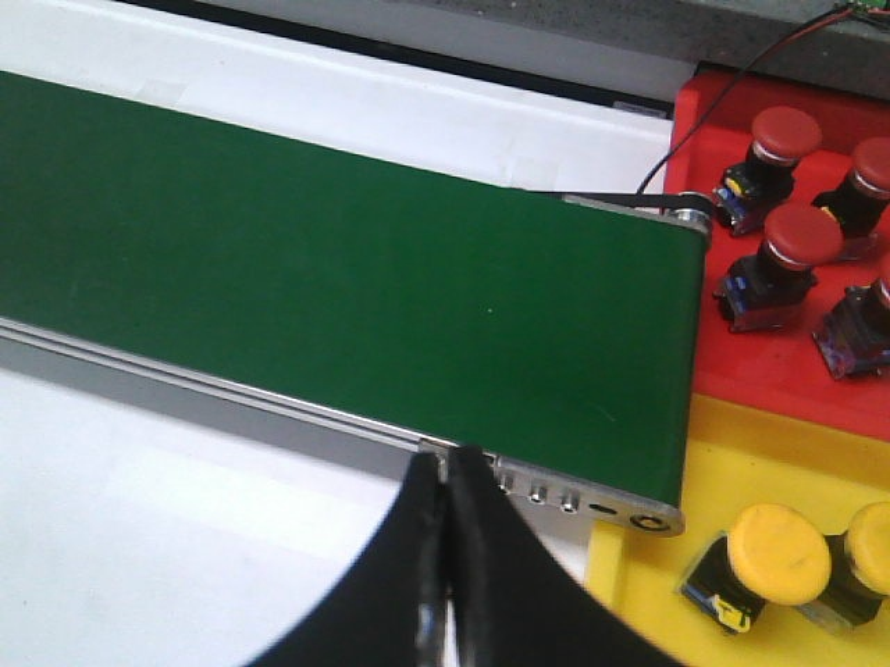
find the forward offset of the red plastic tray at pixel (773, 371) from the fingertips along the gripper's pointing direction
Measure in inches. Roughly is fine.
Estimated 10 in.

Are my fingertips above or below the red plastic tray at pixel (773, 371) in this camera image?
In the camera image, the fingertips are below the red plastic tray at pixel (773, 371).

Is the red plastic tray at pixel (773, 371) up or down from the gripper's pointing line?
It's down.

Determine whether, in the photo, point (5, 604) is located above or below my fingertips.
Point (5, 604) appears below the fingertips in the photo.

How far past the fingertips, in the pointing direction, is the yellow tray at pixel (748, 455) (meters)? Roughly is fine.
0.22 m more.

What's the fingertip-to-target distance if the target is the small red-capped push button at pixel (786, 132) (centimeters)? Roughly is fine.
Approximately 36 cm.

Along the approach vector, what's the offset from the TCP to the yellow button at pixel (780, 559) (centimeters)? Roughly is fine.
Approximately 11 cm.

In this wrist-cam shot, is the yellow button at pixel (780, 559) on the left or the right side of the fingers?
For the yellow button at pixel (780, 559), it's right.

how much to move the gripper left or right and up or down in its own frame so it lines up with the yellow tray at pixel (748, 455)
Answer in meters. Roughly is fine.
Go 0.16 m to the right and 0.12 m down.

